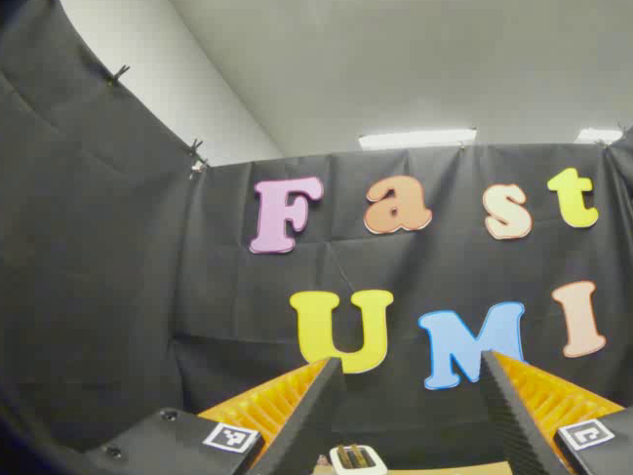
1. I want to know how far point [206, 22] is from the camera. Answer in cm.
181
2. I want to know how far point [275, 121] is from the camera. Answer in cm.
296
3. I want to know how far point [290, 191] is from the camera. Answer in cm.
131
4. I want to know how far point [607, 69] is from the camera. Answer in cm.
148
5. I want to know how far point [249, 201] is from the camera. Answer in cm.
135
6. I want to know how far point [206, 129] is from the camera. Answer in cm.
222
